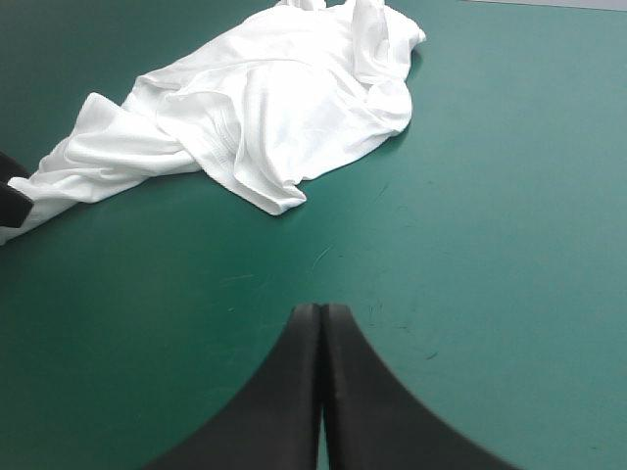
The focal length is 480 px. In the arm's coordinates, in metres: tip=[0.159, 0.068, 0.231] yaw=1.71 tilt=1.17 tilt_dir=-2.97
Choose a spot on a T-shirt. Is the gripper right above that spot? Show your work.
T-shirt: at (246, 109)
Going straight down, the gripper lands: below the image
Error right in the image: about -0.070 m
Error up in the image: about 0.306 m
Image right, in the arm's axes = (cos(yaw), sin(yaw)) = (cos(1.71), sin(1.71)) = (-0.139, 0.990)
Image up, in the arm's axes = (-sin(yaw), cos(yaw)) = (-0.990, -0.139)
Move = error right * image right + error up * image up = -0.070 * (-0.139, 0.990) + 0.306 * (-0.990, -0.139) = (-0.293, -0.112) m
New position = tip + move = (0.159, 0.068) + (-0.293, -0.112) = (-0.134, -0.044) m
Distance to move = sqrt((-0.293)^2 + (-0.112)^2) = 0.314 m
Lined up (within 0.02 m)? 0.314 >= 0.02, so no
